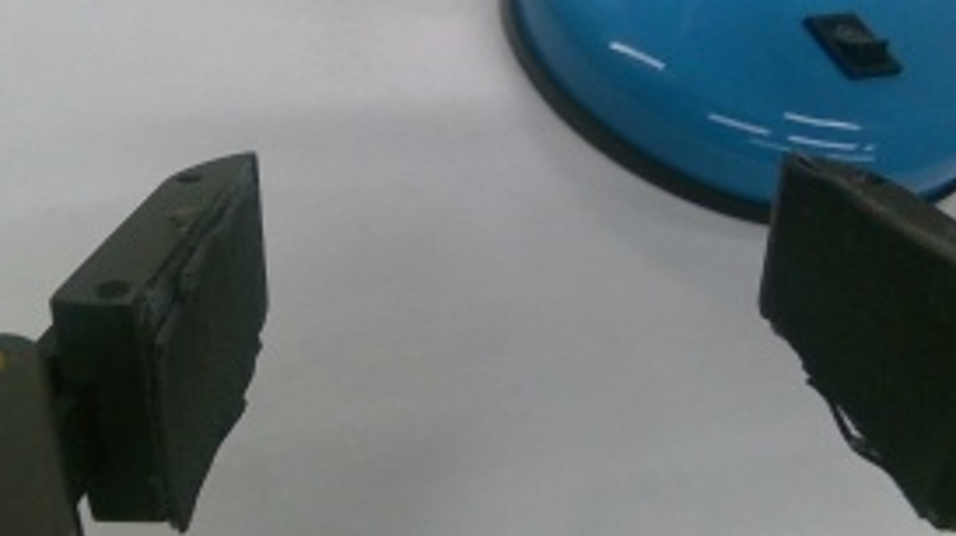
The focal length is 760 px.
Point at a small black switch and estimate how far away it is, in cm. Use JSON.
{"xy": [852, 47], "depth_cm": 18.1}
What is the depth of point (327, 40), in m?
0.20
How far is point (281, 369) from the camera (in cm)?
14.3
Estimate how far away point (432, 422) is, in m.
0.14
